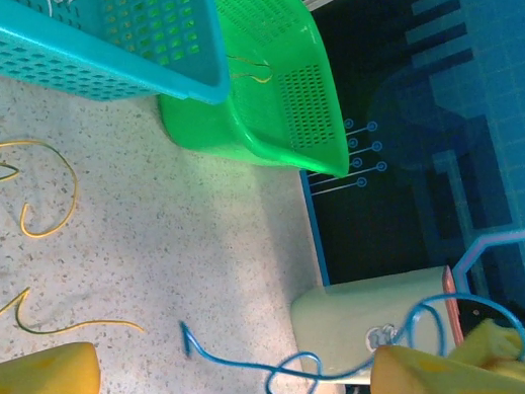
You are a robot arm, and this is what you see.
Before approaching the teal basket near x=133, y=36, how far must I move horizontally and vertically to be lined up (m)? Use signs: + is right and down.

-0.086, -0.061

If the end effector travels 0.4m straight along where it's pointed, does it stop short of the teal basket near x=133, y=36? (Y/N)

N

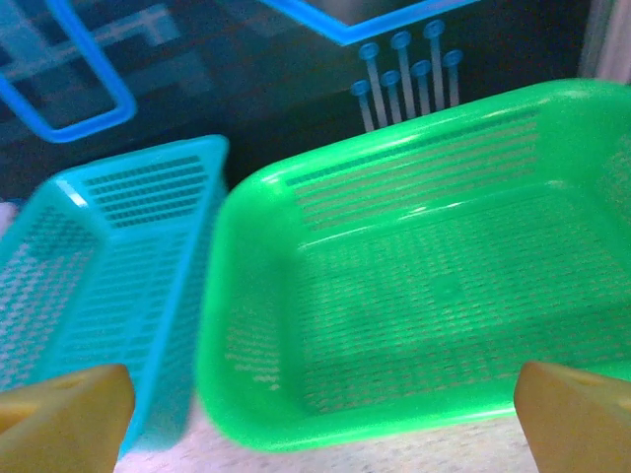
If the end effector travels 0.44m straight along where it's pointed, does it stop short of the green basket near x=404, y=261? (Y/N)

N

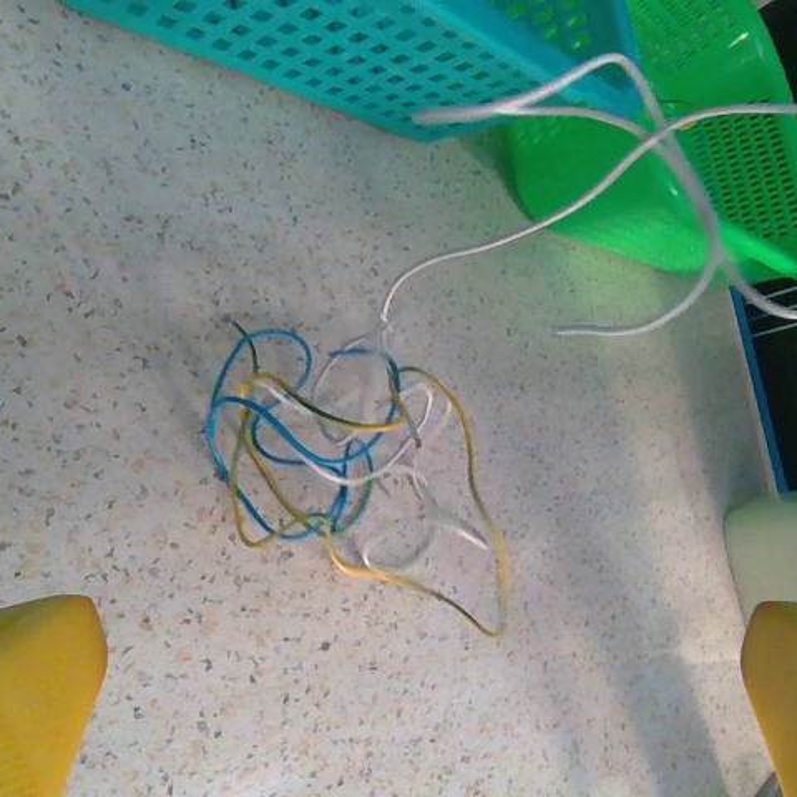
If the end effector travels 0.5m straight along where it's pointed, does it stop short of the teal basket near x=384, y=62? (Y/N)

N

